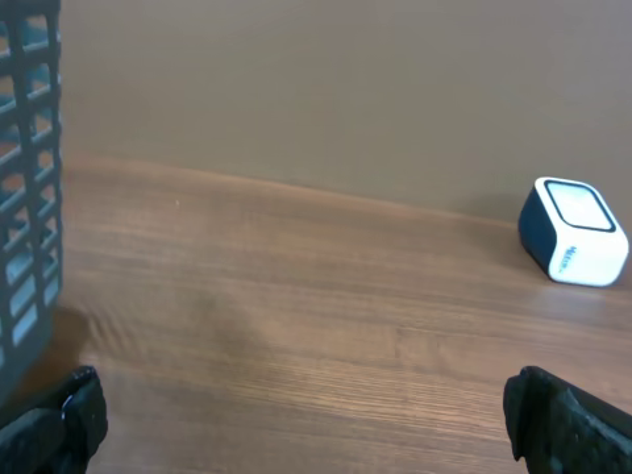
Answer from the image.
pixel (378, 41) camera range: 530 mm
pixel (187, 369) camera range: 315 mm
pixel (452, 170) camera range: 609 mm
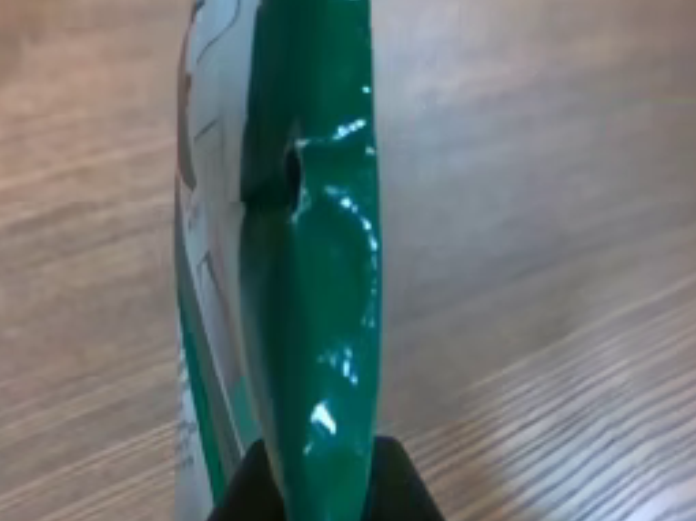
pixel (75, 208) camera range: 279 mm
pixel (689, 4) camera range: 440 mm
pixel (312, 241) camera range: 78 mm
